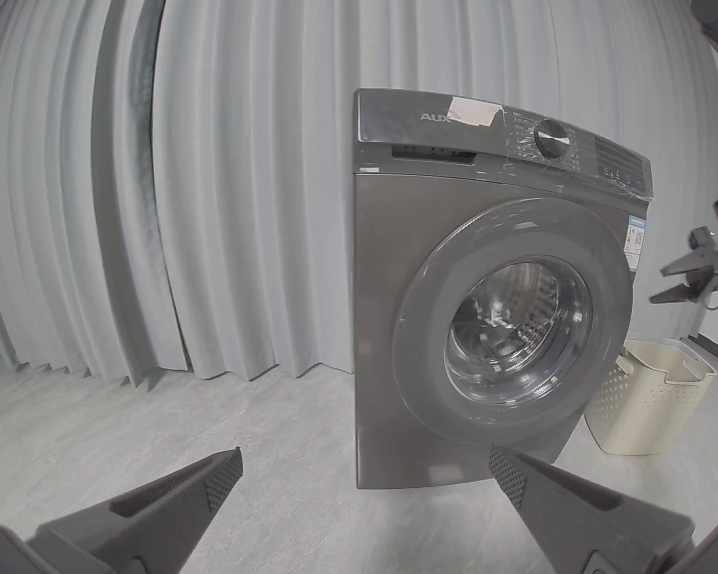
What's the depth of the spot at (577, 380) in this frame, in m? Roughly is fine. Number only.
0.47
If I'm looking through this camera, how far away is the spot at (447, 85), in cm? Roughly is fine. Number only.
77
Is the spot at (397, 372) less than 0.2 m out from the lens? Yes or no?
no
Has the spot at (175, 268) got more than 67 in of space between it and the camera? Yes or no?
no
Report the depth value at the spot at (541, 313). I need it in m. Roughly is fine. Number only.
0.53
